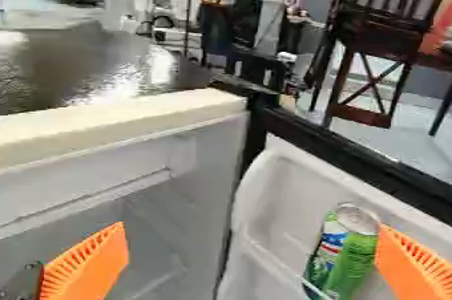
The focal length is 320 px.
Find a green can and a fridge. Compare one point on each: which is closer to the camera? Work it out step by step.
Green can: at (340, 260), depth ≈ 32.2 cm
Fridge: at (220, 183), depth ≈ 51.0 cm
Depths: 32.2 < 51.0
Closer to the camera: green can
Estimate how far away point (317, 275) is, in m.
0.350
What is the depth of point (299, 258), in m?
0.432
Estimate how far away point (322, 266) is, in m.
0.341
